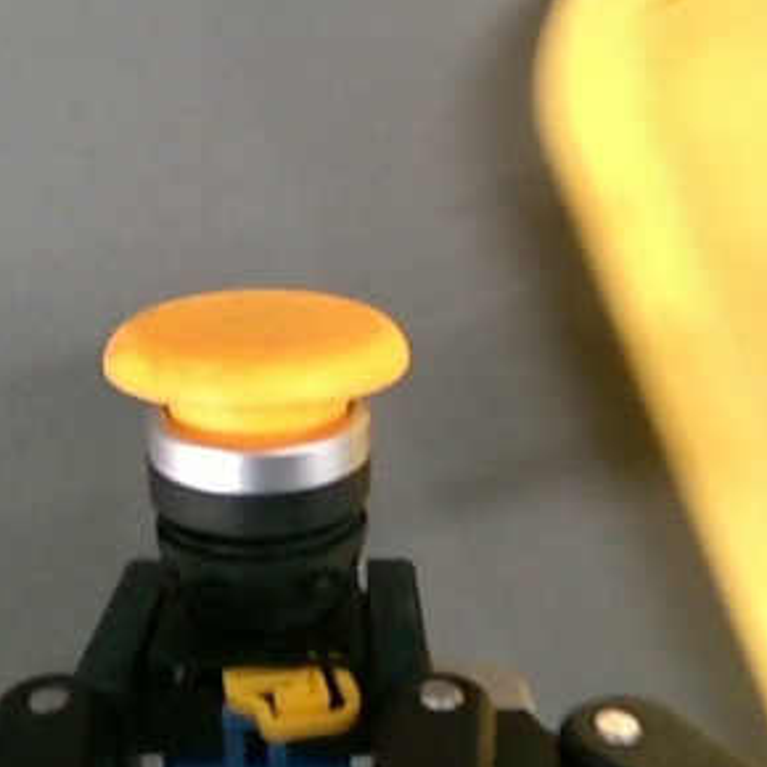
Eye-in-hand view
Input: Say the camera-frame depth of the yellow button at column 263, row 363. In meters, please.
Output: 0.128 meters
